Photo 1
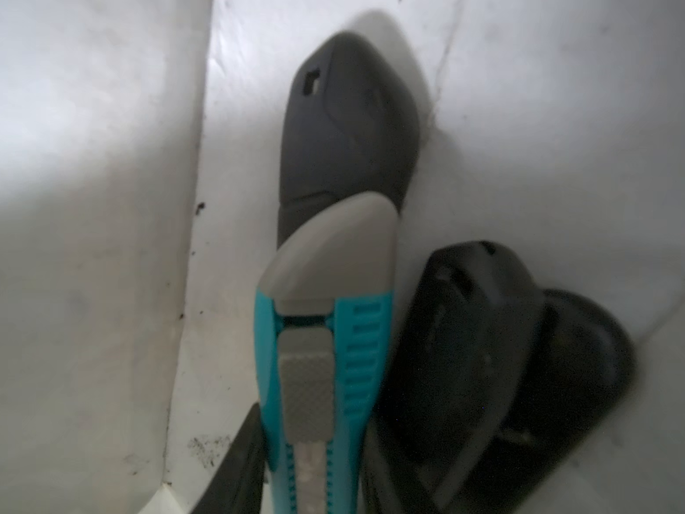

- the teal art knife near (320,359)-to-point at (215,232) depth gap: 0.033 metres
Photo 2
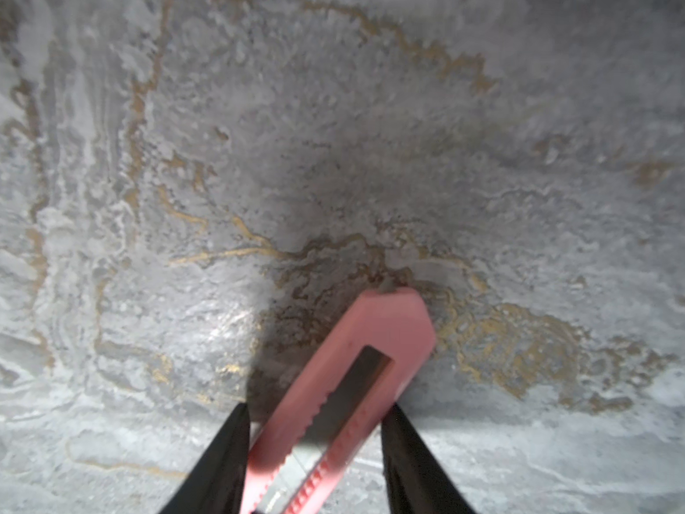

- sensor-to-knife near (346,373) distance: 0.077 metres
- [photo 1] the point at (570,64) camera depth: 0.065 metres
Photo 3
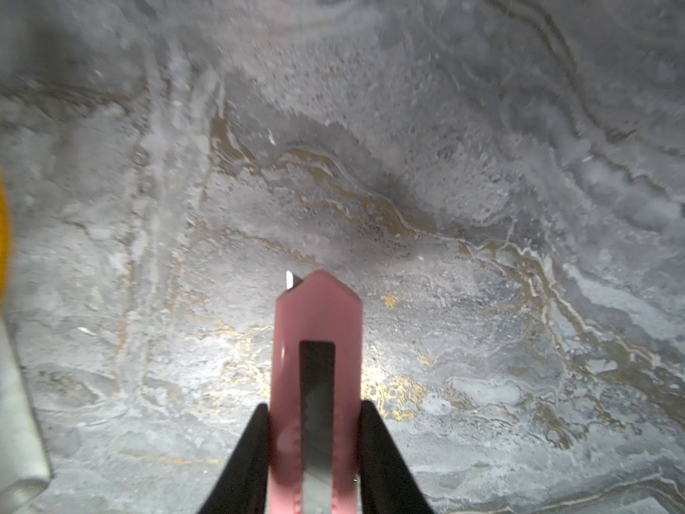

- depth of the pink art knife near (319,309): 0.078 metres
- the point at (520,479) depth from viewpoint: 0.186 metres
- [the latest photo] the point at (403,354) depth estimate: 0.174 metres
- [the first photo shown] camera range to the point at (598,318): 0.068 metres
